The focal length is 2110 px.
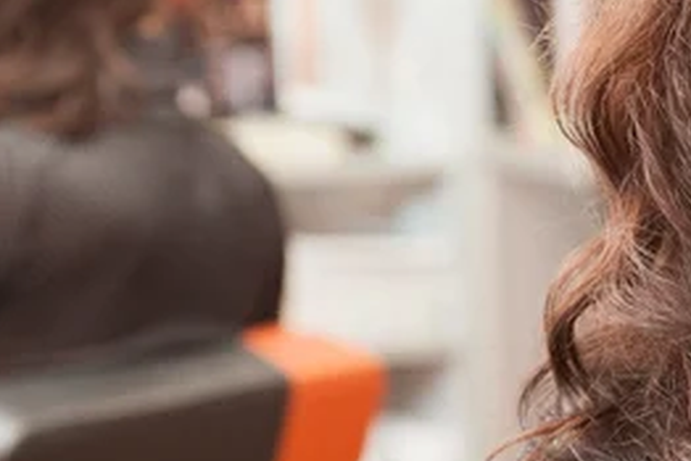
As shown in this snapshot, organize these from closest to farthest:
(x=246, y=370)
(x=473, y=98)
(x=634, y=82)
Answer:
(x=634, y=82)
(x=246, y=370)
(x=473, y=98)

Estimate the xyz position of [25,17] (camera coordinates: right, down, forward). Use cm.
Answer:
(-40, -27, 270)

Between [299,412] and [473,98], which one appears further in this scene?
[473,98]

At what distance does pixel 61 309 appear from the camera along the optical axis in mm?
2647

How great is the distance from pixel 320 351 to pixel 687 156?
4.48ft

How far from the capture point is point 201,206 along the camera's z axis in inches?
107

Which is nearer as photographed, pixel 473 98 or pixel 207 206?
pixel 207 206

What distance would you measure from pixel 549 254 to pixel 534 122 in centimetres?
36

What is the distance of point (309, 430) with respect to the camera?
243 centimetres

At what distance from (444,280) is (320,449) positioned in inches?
84.5

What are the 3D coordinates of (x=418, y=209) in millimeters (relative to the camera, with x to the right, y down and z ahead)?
(160, -47, 4668)

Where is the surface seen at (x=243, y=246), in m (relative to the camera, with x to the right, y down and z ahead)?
(-0.13, 0.02, 2.75)

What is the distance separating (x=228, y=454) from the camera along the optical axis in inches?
92.4

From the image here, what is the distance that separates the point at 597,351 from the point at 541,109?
2.92 meters

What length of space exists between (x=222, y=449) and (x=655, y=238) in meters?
1.20

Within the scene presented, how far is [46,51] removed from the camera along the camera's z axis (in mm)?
2679

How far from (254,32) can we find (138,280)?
217 cm

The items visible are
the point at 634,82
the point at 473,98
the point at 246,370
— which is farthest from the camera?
the point at 473,98

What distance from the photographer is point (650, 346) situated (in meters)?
1.17

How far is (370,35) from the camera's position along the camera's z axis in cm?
492

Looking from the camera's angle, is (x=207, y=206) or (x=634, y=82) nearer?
(x=634, y=82)

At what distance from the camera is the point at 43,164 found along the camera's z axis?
8.50 ft

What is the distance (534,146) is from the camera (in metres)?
4.11
